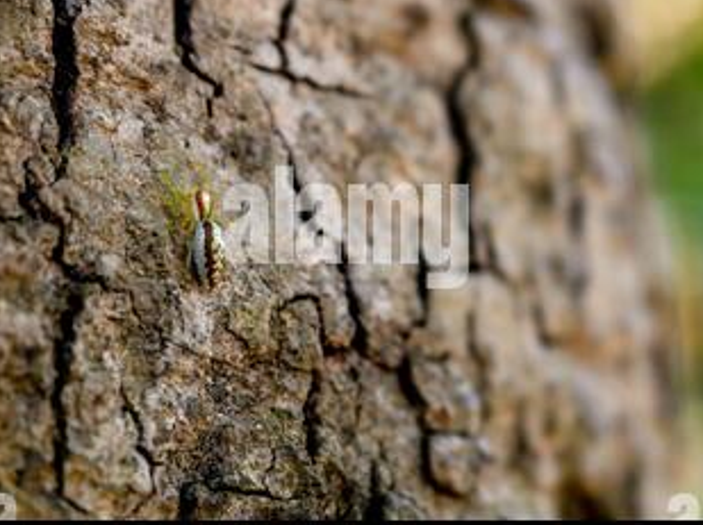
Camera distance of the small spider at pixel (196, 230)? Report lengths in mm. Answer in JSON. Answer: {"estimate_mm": 152}
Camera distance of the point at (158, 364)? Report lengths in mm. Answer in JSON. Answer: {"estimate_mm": 149}
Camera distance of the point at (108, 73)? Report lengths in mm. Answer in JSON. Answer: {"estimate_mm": 153}
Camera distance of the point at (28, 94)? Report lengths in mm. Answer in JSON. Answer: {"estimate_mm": 149}
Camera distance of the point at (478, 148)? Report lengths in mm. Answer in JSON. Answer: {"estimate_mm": 192}
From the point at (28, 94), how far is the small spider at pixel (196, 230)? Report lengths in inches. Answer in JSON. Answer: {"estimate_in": 0.8}
